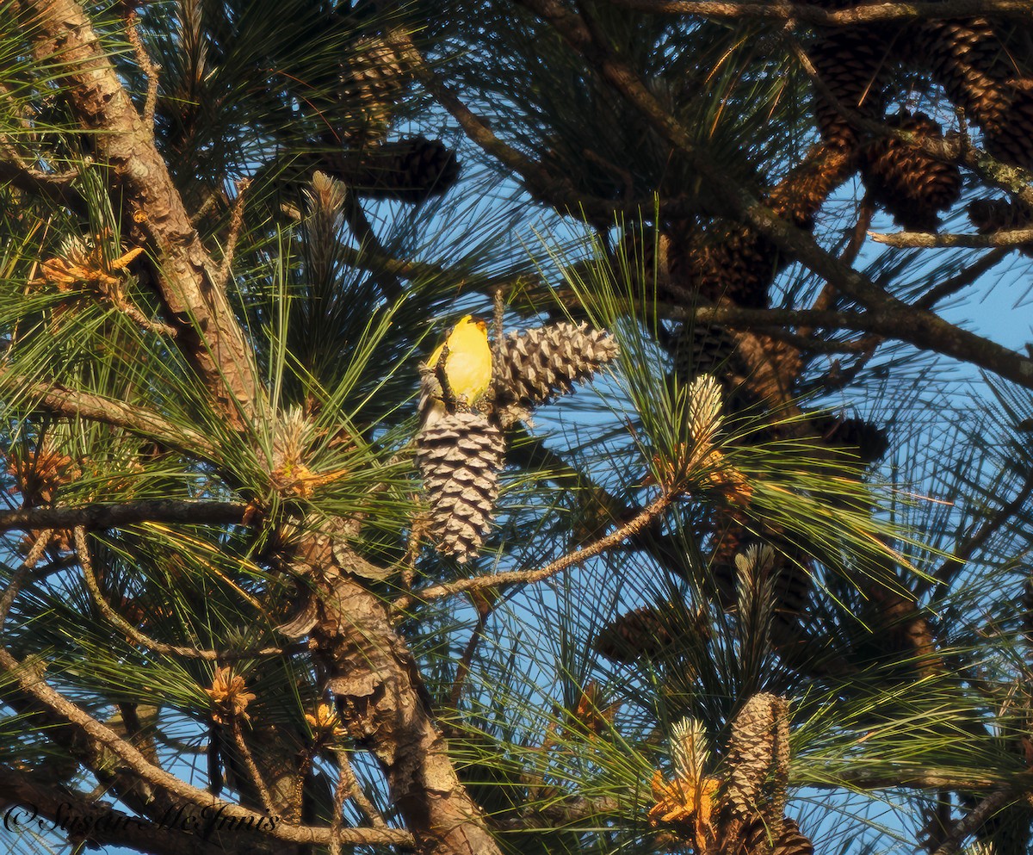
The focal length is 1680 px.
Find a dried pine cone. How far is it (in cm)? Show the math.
Position in the image: (460, 480)
Edge pixels: (460, 412), (460, 562)
Apparent size = 562 - 412 = 150 px
True size ~ 10.8 cm
Distance = focal length * true size / apparent size = 1680 * 10.8 / 150 = 121.0 cm
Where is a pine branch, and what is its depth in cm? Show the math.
Position in the image: (551, 566)
Edge pixels: (396, 610), (677, 496)
Apparent size = sqrt((677 - 396)**2 + (610 - 496)**2) = 303 px
True size ~ 23.1 cm
Distance = focal length * true size / apparent size = 1680 * 23.1 / 303 = 128.1 cm
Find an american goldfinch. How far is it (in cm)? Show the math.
Position in the image: (458, 368)
Edge pixels: (425, 426), (482, 321)
Apparent size = sqrt((482 - 425)**2 + (426 - 321)**2) = 119 px
True size ~ 9.0 cm
Distance = focal length * true size / apparent size = 1680 * 9.0 / 119 = 127.1 cm
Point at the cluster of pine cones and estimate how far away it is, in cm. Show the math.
Position in the image: (485, 426)
Edge pixels: (430, 534), (572, 323)
Apparent size = sqrt((572 - 430)**2 + (534 - 323)**2) = 254 px
True size ~ 18.5 cm
Distance = focal length * true size / apparent size = 1680 * 18.5 / 254 = 122.4 cm
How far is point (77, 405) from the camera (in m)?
1.294
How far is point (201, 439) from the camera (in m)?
1.260
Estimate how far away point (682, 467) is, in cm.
129.5
